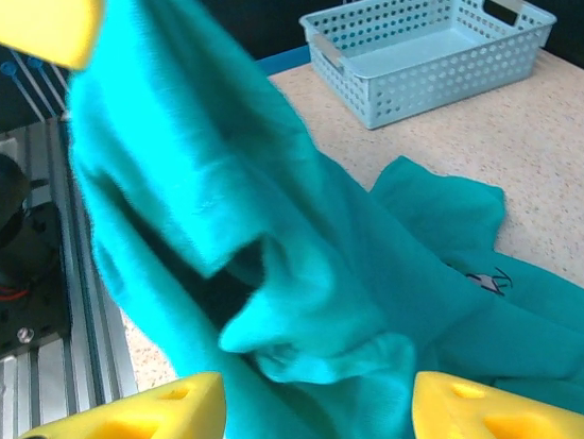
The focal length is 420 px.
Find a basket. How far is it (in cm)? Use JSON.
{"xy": [401, 53], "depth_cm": 67.9}
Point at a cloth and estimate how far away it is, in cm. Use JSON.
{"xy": [284, 279], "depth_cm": 9.4}
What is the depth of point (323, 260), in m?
0.096
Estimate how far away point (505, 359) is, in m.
0.310
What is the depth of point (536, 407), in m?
0.072
